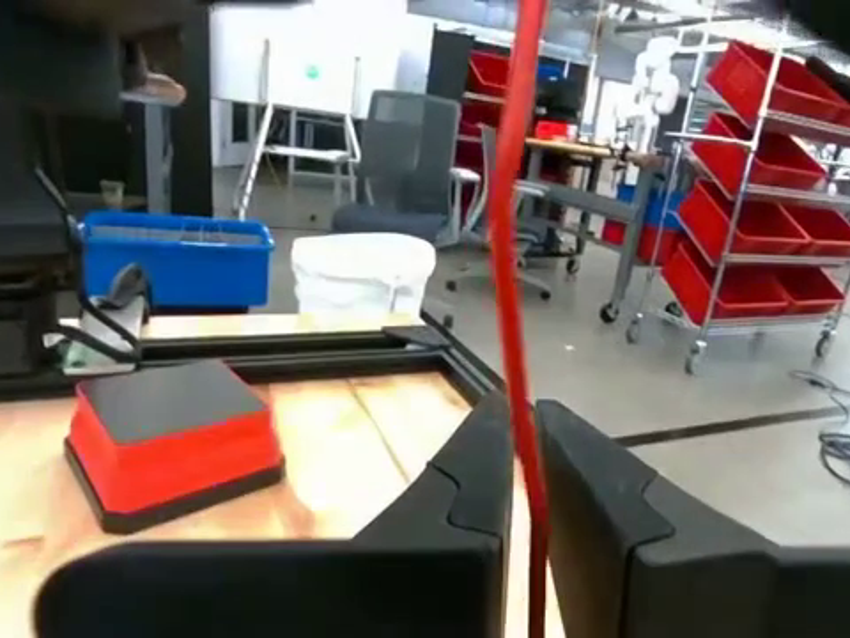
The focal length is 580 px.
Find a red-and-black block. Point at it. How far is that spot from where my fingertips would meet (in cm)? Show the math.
Where the fingertips would meet: at (526, 419), depth ≈ 10.9 cm
Red-and-black block: at (174, 449), depth ≈ 34.0 cm
Ahead = object depth - fingertip depth = 34.0 - 10.9 = 23.1 cm
Right of the fingertips ≈ -18.7 cm
Down from the fingertips ≈ 5.7 cm
Total distance = √(ahead² + right² + down²) = √(23.1² + (-18.7)² + 5.7²) = 30.3 cm
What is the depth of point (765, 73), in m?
2.49
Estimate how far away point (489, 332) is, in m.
2.95
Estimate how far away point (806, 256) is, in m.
3.02
